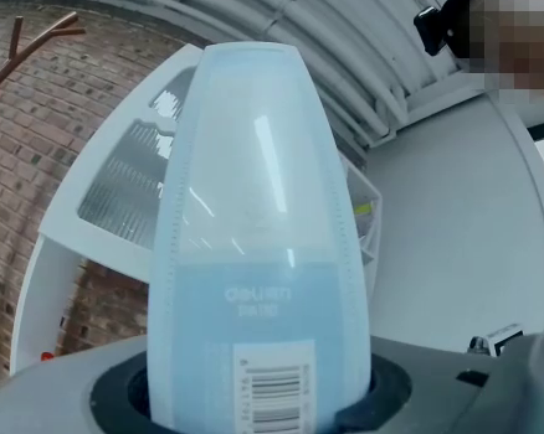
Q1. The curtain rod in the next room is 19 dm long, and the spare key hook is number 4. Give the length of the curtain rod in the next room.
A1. 19 dm

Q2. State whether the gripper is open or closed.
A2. The gripper is closed on an object.

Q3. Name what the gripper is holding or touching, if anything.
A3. a translucent blue plastic case

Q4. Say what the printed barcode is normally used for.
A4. scanning to identify a product

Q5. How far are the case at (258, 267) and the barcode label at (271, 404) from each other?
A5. ~5.1 cm

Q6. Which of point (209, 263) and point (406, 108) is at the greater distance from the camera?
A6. point (406, 108)

